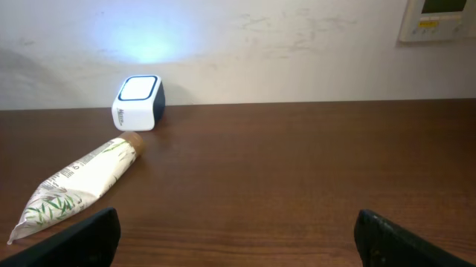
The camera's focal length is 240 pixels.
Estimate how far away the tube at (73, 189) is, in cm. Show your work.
Physical size ≈ 6.5 cm
Endpoints: (61, 169), (85, 208)
Size in the image = √((85 − 61)² + (208 − 169)²) = 46 px
Depth = focal length × physical size / size in the image = 240 × 6.5 / 46 = 33.9 cm
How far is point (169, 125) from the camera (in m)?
0.540
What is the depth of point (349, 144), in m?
0.441
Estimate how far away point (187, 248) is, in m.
0.273
